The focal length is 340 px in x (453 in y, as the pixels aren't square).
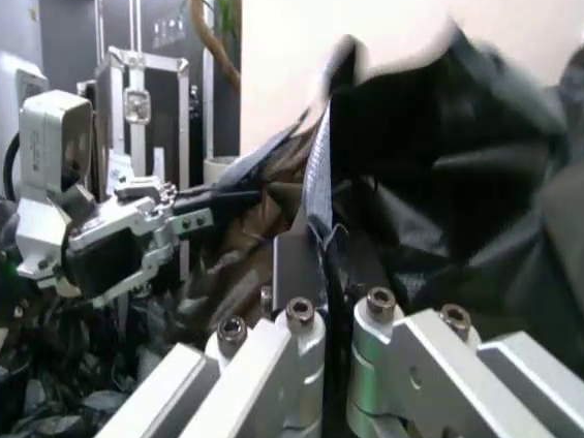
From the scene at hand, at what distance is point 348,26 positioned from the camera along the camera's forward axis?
528mm

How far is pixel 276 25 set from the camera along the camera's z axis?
25.25 inches

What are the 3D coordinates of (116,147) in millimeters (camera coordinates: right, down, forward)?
(-534, -163, 995)

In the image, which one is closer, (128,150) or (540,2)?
(540,2)

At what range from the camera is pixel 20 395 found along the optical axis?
2.405ft

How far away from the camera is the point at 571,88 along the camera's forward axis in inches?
12.40

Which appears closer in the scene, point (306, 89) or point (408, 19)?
point (408, 19)

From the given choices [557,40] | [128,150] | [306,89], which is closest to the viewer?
[557,40]

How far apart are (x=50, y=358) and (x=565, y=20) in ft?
3.54

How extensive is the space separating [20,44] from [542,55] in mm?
1816

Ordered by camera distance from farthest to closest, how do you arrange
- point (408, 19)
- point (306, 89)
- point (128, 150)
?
point (128, 150), point (306, 89), point (408, 19)

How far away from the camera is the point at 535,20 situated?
360mm

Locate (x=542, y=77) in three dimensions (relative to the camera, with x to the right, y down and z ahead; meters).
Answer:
(0.264, -0.112, 0.358)

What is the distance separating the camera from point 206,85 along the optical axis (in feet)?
4.46

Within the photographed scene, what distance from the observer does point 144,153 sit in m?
1.04

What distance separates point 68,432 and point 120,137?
609 millimetres

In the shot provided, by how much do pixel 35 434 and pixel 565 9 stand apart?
102.6cm

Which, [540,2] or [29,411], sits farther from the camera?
[29,411]

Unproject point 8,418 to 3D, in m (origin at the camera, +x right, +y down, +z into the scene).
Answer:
(-0.618, 0.327, 0.702)

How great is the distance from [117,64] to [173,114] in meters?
0.19

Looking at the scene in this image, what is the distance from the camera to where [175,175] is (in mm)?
1106

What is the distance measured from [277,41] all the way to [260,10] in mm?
74

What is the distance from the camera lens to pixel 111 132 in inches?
38.85
